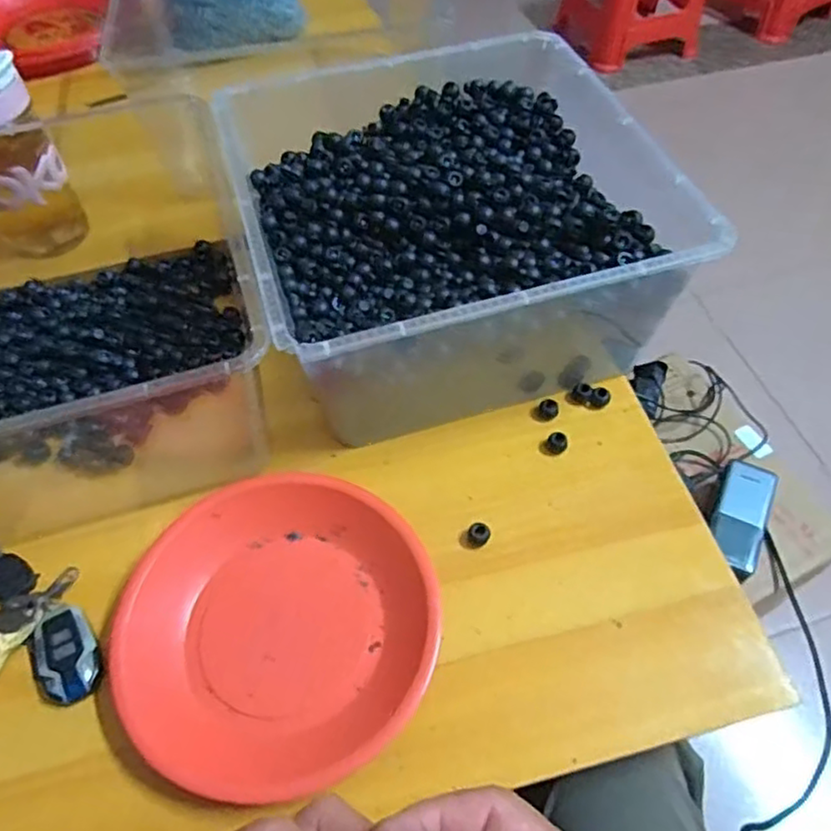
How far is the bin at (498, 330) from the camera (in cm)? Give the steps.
Endpoints: (272, 343), (728, 222)
Real span: about 37.5 cm
Span in the image = sqrt((728 - 272)^2 + (343 - 222)^2) = 472 px
Focal length: about 670 px
Distance from the camera = focal length * real span / span in the image = 670 * 37.5 / 472 = 53.2 cm
